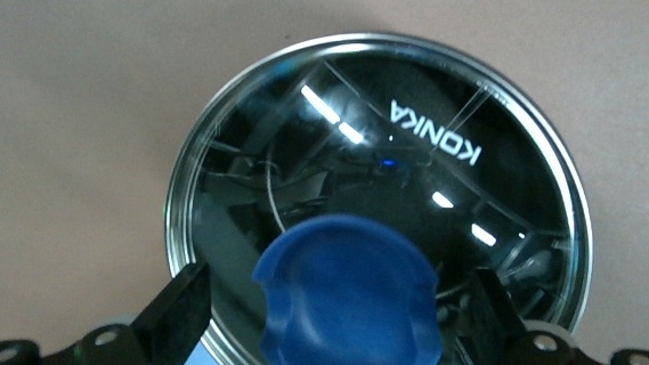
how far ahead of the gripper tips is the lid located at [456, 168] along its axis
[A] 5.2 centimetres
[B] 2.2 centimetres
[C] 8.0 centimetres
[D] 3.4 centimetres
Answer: [B] 2.2 centimetres
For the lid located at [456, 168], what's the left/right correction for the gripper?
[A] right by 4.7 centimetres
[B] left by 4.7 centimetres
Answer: [A] right by 4.7 centimetres
